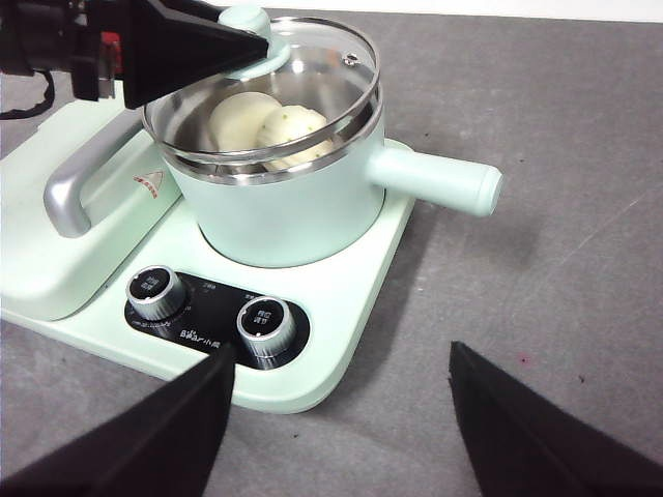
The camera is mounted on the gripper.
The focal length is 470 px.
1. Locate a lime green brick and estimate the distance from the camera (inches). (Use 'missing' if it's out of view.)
missing
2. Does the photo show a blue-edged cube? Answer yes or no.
No.
3. please estimate depth for the grey desk at pixel 539,206
Reply in plain English. (Use 'missing' if it's out of view.)
The grey desk at pixel 539,206 sits about 16.5 in away.
